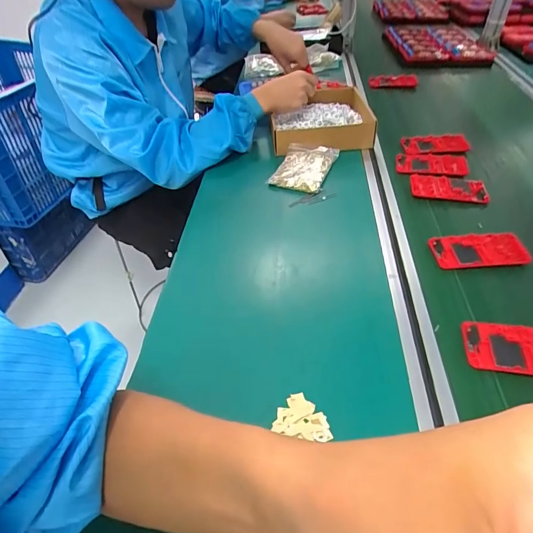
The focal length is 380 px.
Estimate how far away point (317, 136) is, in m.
0.783
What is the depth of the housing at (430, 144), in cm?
76.0
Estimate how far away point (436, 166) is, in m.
0.704
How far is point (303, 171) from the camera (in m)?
0.707
